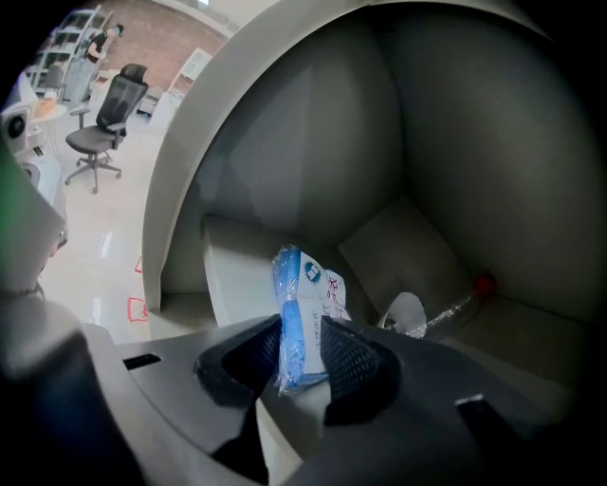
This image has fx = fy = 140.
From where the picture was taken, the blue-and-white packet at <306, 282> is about 4.9 inches away.
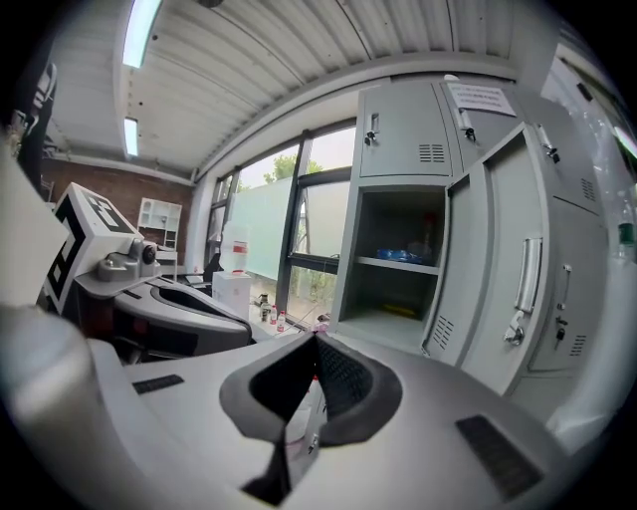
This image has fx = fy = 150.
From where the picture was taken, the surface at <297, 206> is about 60.6 inches away.
